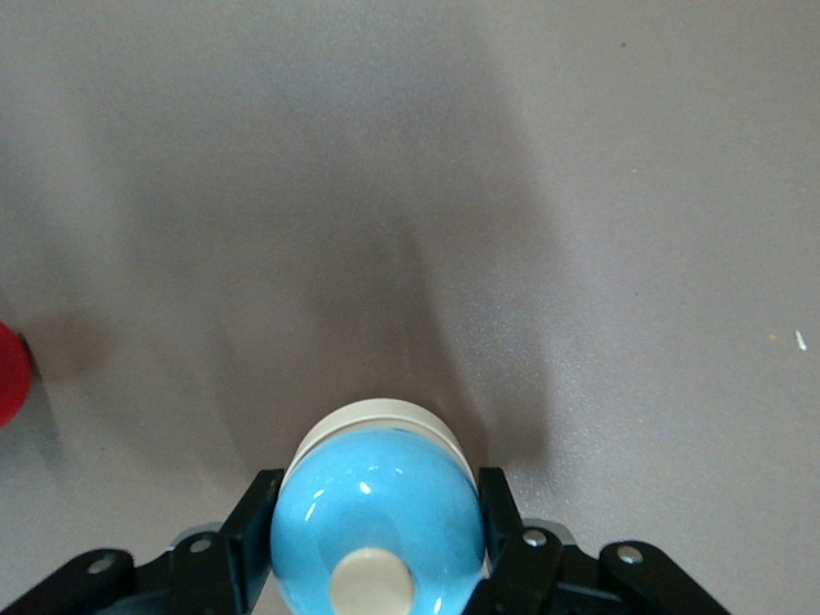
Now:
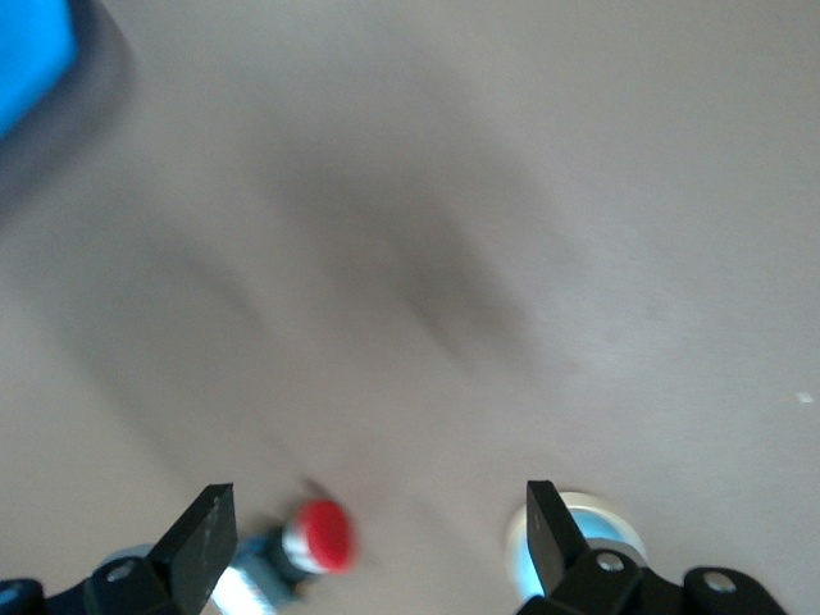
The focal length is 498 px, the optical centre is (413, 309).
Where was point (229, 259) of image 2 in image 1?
out of view
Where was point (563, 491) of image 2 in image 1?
[396, 397]
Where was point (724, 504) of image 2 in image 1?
[635, 479]
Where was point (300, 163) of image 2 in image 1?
out of view
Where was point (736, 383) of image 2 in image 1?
[708, 287]
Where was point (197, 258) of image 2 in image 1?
out of view
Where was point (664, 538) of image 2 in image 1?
[530, 515]
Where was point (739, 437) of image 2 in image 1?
[688, 376]
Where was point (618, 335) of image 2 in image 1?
[557, 154]
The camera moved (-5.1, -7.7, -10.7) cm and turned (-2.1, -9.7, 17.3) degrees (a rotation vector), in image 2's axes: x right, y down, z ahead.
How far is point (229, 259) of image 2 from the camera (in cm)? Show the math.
Same point in image 1: out of view, so can't triangulate
Estimated depth ≈ 26.6 cm
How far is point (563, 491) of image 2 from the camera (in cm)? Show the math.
Same point in image 1: (396, 397)
Lens distortion: small
Without the rotation = (396, 397) rotated by (2.1, 9.7, -17.3) degrees = (504, 368)
Disparity in y = 368 - 491 = -123 px
Pixels from centre = 368 - 309 = 59 px
Depth = (focal length · move down - pixels from centre · move ahead) / disparity = (498 · (-7.7) - 59 · (-10.7)) / (-123) = (-3834.6 - (-631.3)) / (-123) = -3203.3 / (-123) = 26.0 cm
